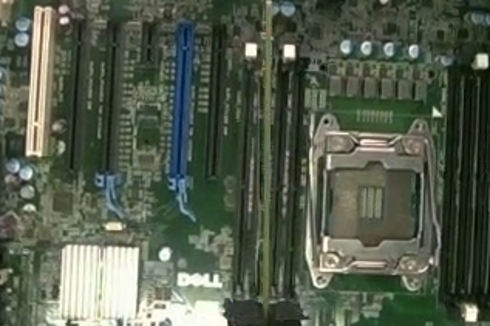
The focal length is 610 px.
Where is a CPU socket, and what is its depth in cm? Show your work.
Location: (371, 187)
Edge pixels: (372, 133), (372, 274)
Size in the image = 274 - 133 = 141 px
Actual size ≈ 8.4 cm
Depth = focal length * actual size / size in the image = 610 * 8.4 / 141 = 36.3 cm
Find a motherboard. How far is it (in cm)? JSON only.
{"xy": [227, 127], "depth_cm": 36.4}
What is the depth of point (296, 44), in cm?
36.8
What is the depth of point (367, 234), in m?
0.363
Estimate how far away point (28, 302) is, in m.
0.356
